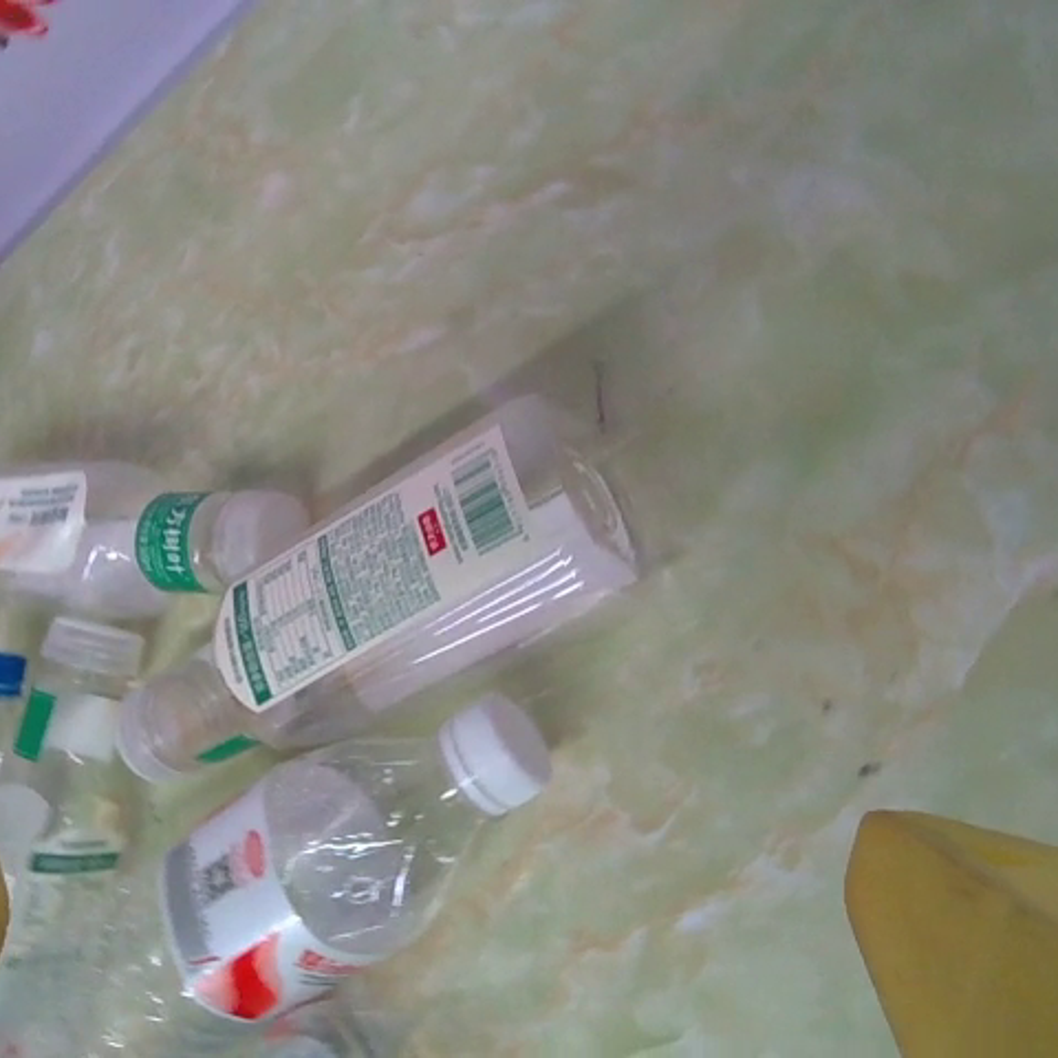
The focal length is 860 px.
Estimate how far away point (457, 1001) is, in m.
0.270
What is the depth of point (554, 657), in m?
0.275
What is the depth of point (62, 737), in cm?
35.1
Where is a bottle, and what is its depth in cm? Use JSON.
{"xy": [320, 871], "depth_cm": 24.3}
